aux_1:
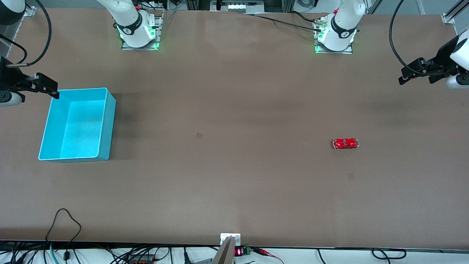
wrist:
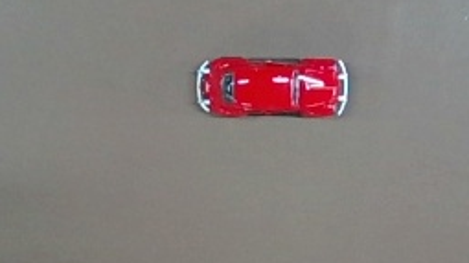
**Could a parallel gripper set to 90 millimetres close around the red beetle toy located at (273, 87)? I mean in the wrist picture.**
yes

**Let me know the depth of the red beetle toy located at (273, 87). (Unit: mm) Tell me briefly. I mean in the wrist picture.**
The depth of the red beetle toy located at (273, 87) is 539 millimetres.

